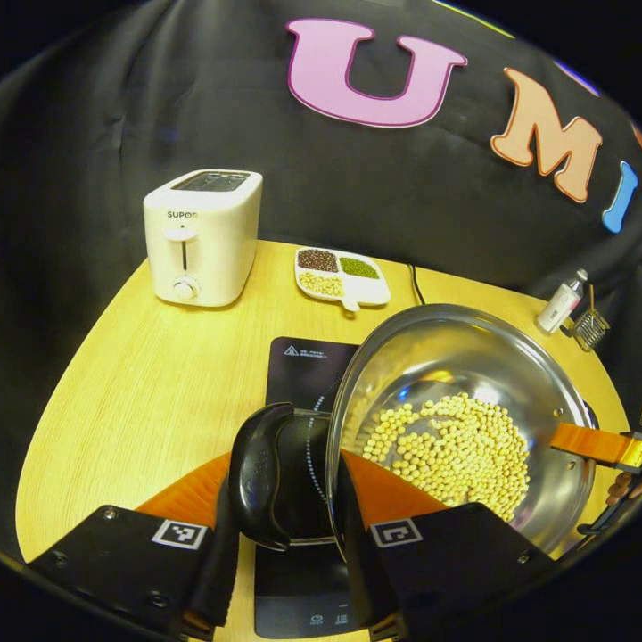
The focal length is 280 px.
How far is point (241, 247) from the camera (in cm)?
31.9
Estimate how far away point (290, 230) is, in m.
0.497
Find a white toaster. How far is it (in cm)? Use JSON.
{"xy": [200, 210], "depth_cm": 25.2}
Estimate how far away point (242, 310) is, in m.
0.354
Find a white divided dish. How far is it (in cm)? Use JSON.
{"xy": [366, 291], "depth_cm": 40.7}
